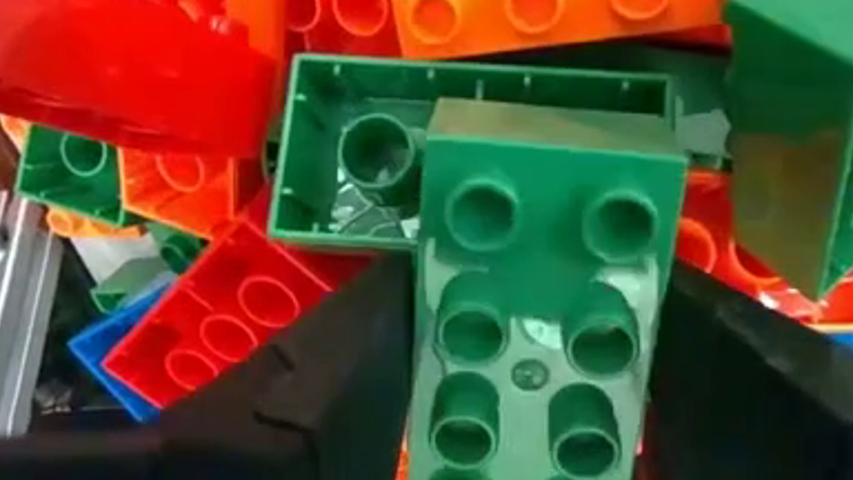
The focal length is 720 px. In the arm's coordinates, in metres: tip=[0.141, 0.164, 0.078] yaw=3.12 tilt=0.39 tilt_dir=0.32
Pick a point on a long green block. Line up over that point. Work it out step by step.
Long green block: at (534, 323)
Where the gripper would land: (532, 283)
Error right in the picture ≈ 0.005 m
Error up in the picture ≈ 0.006 m, ignoring height (the point only appears below the landing spot because of the viewpoint)
Picture right, in the arm's axes = (cos(yaw), sin(yaw)) = (cos(3.12), sin(3.12)) = (-1.000, 0.022)
Picture up, in the arm's axes = (-sin(yaw), cos(yaw)) = (-0.022, -1.000)
Move = error right × picture right + error up × picture up = 0.005 × (-1.000, 0.022) + 0.006 × (-0.022, -1.000) = (-0.005, -0.006) m
New position = tip + move = (0.141, 0.164) + (-0.005, -0.006) = (0.136, 0.158) m
Length of the move = √((-0.005)² + (-0.006)²) = 0.008 m
Already lined up (within 0.02 m)? 0.008 < 0.02, so yes
